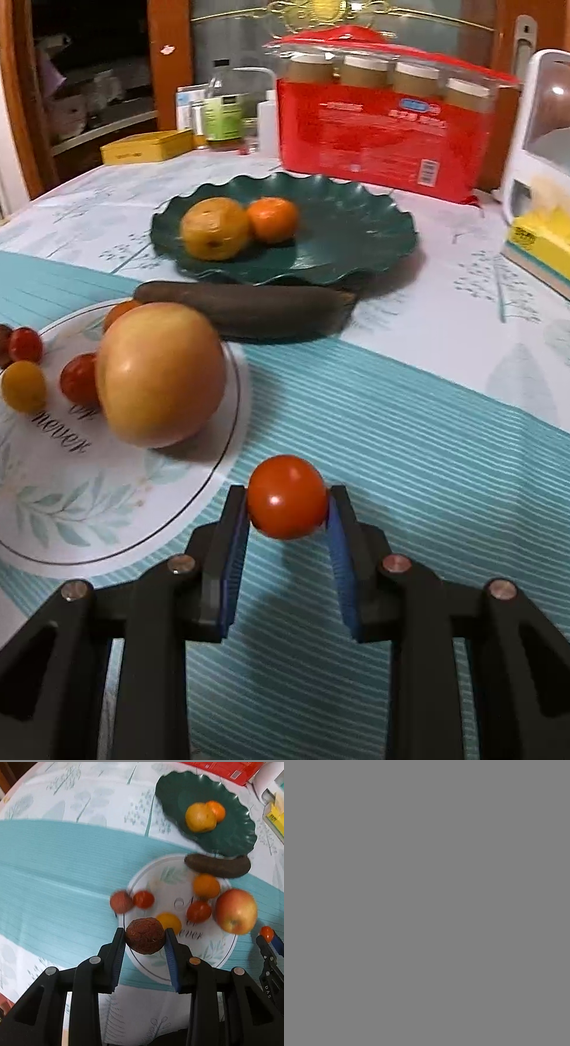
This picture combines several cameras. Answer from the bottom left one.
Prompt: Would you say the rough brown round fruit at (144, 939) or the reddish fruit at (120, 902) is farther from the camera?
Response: The reddish fruit.

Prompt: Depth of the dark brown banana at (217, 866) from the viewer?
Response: It's 20.3 cm away.

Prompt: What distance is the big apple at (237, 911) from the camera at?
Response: I'd say 16.2 cm.

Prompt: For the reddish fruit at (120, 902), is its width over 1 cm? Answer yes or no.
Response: yes

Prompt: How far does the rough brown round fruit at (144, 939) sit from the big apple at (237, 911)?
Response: Around 13.0 cm, point to point.

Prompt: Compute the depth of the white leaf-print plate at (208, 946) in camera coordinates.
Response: Roughly 20.7 cm.

